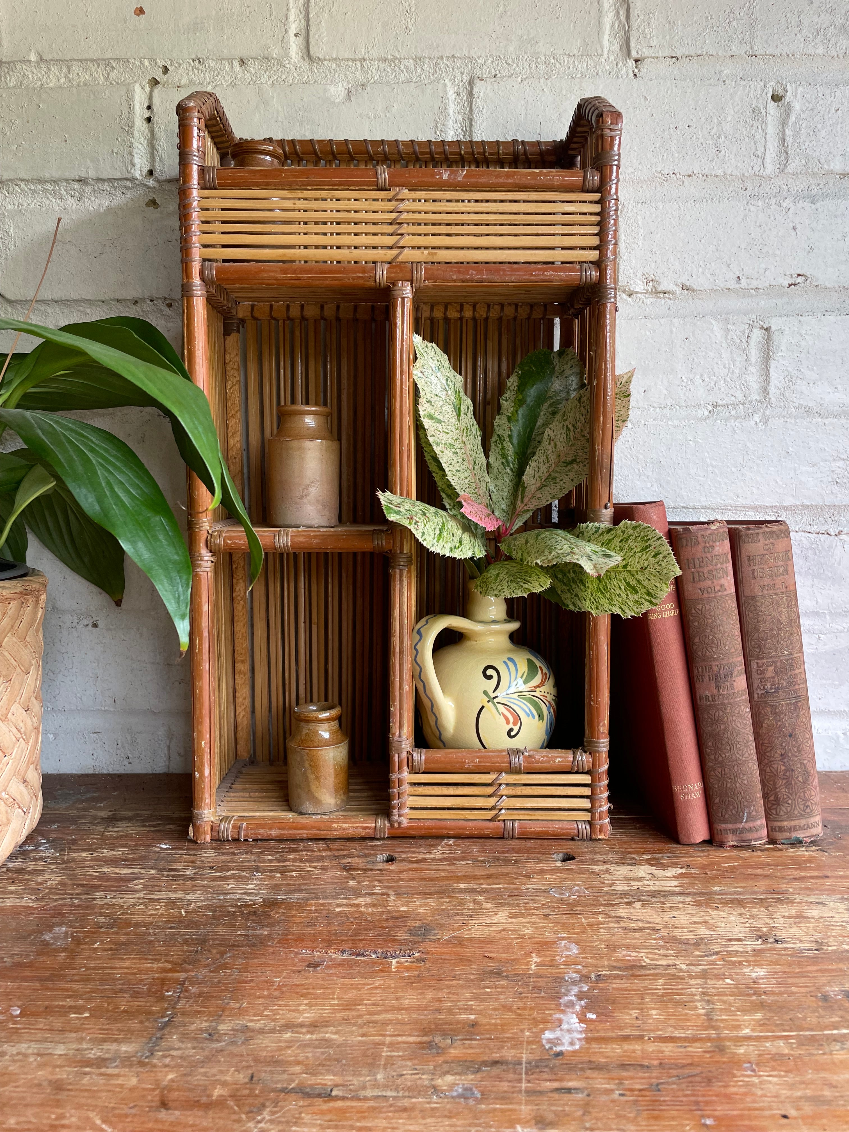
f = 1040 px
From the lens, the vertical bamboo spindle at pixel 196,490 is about 0.605m away.
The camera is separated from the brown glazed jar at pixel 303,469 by 0.636m.
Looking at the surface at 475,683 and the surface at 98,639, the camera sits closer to the surface at 475,683.
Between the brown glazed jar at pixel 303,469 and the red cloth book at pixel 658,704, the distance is 0.259m.
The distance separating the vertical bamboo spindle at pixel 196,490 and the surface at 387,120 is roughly 0.302m.
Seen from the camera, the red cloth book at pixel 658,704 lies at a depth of 0.626m.
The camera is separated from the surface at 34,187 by 0.720m.
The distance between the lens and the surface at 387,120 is 0.711m.
